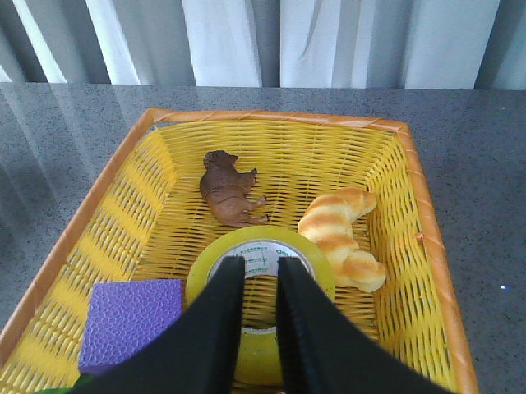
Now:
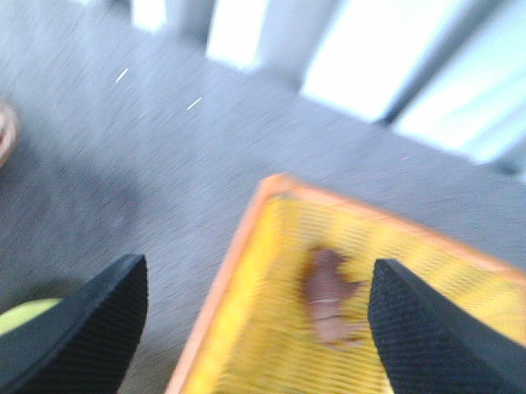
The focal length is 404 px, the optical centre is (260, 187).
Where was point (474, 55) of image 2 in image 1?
out of view
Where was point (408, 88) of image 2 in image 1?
[270, 46]
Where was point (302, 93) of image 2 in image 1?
[197, 86]
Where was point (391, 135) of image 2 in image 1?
[278, 90]
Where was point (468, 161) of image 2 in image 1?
[351, 89]
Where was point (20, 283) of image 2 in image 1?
out of view
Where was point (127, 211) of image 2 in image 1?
[48, 191]
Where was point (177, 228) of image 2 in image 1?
hidden
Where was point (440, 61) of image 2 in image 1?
[278, 12]
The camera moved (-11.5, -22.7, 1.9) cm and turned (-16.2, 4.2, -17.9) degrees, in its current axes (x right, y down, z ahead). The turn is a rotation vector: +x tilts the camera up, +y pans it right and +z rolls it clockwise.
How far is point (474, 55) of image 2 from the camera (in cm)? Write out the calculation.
In image 1: out of view, so can't triangulate
Depth by eye ≈ 41.1 cm
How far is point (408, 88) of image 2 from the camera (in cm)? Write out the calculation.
In image 1: (270, 46)
Lens distortion: small
Corrected for the turn = (270, 46) rotated by (16.2, -4.2, 17.9) degrees = (309, -90)
Parallax in y = -90 − 88 = -178 px
Pixels from centre = -90 − 187 = -277 px
Depth = (focal length × move down − pixels from centre × move ahead) / parallax = (404 × (-22.7) − (-277) × 1.9) / (-178) = (-9170.8 − (-526.3)) / (-178) = -8644.5 / (-178) = 48.6 cm
